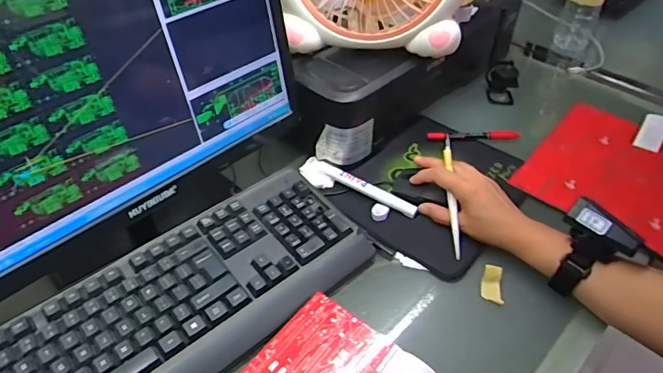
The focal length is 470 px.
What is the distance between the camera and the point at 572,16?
944mm

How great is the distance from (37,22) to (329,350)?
37.0 centimetres

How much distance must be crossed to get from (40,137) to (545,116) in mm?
992

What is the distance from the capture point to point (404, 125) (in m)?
0.705

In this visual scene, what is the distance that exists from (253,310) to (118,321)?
0.407ft

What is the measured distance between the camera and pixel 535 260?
0.508m

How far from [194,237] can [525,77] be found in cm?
82.1

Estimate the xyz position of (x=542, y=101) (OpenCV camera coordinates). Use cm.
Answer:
(47.0, -18.8, 103.3)

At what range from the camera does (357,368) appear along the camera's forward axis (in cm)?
41.8

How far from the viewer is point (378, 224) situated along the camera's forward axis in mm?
575

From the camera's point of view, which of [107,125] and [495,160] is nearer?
[107,125]

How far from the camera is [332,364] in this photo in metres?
0.422

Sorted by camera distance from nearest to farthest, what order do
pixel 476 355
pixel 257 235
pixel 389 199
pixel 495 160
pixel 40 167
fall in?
pixel 40 167
pixel 476 355
pixel 257 235
pixel 389 199
pixel 495 160

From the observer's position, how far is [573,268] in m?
0.479

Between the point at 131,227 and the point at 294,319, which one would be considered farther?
the point at 131,227

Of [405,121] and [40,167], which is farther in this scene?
[405,121]

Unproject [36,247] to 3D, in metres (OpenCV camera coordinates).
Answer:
(-0.274, 0.057, 0.438)

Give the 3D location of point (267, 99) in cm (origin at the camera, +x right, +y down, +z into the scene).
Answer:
(-7.8, -10.7, 57.2)

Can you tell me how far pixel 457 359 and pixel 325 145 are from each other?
305mm

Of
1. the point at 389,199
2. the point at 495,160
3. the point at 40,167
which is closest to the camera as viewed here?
the point at 40,167

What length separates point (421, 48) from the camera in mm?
621

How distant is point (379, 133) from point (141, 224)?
0.333 meters

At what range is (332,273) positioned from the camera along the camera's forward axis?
516 mm
